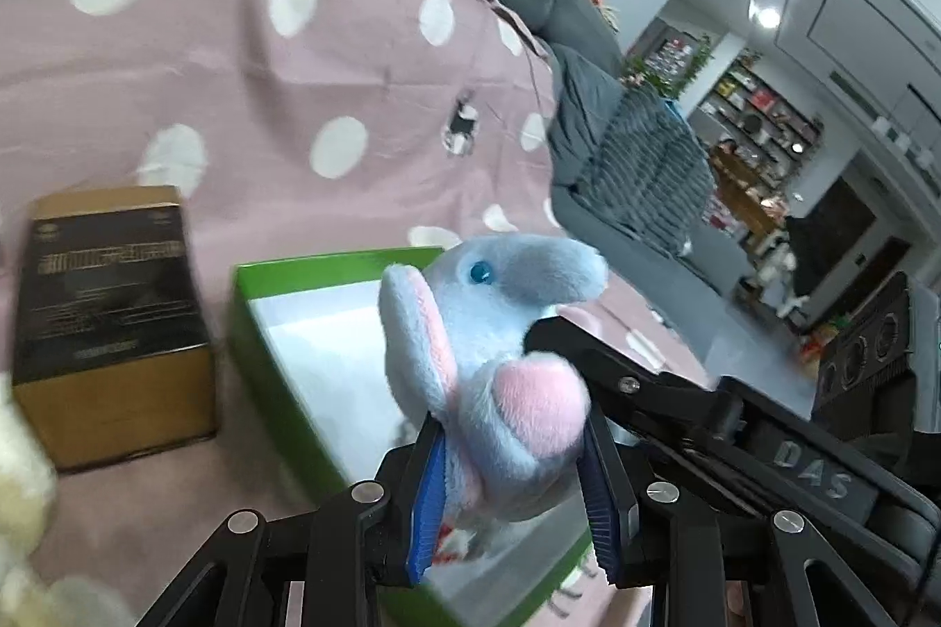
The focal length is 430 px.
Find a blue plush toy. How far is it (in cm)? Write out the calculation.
Pixel: (529, 276)
Edges: (390, 386), (576, 372)
Apparent span = √((576 − 390)² + (386 − 372)²) = 187 px
True span ≈ 5.1 cm
Depth = focal length × true span ÷ apparent span = 430 × 5.1 ÷ 187 = 11.7 cm
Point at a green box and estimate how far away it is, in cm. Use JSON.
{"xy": [429, 621], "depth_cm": 16.7}
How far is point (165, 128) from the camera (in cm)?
22.8
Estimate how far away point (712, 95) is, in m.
3.769
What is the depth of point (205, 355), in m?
0.167
